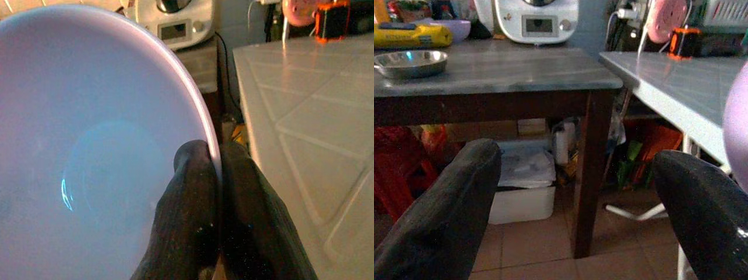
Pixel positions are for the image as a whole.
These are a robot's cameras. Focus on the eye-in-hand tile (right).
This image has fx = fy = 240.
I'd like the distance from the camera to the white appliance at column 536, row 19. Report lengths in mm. 796mm.
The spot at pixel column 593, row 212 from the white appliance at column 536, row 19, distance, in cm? 67.2cm.
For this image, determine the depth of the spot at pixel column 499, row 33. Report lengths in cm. 98.0cm.
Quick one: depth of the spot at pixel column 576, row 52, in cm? 75.5cm.
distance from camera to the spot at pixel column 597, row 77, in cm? 52.8cm.
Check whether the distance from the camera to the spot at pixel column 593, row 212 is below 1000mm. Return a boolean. True
